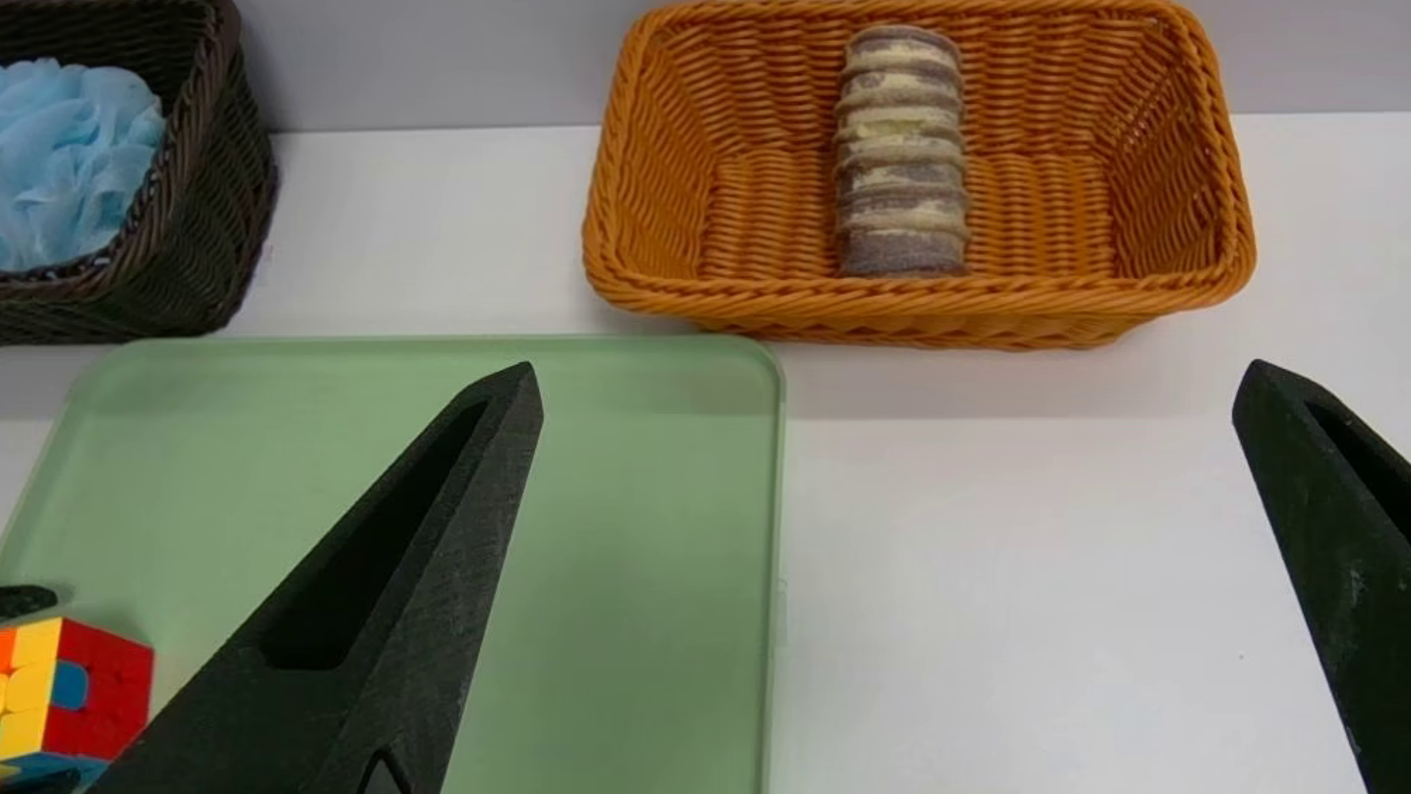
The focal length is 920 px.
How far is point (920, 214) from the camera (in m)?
0.445
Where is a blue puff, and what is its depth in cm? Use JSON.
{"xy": [16, 158], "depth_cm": 43.1}
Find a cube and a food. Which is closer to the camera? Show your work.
Cube: pixel (26, 691), depth ~ 35.7 cm
Food: pixel (900, 152), depth ~ 44.9 cm
Compare the depths: 35.7 < 44.9
Closer: cube
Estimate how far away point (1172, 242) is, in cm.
43.5
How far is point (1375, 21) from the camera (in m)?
0.492
